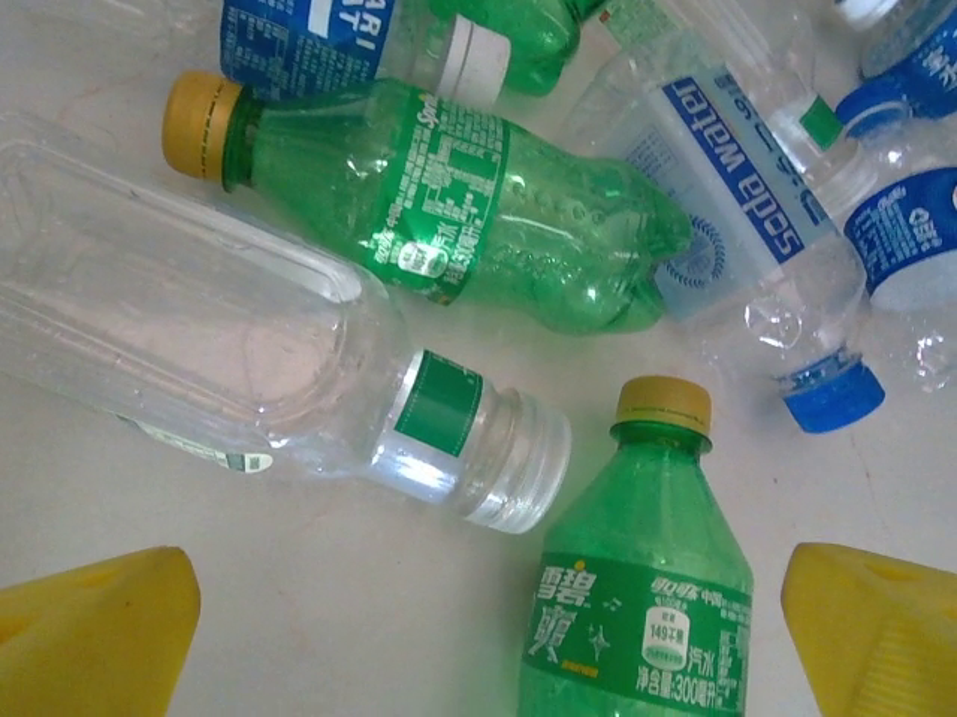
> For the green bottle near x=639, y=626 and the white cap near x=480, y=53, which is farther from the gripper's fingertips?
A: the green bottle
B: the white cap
B
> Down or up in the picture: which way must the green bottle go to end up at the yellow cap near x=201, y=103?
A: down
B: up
B
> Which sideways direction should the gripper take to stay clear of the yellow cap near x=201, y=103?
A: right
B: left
A
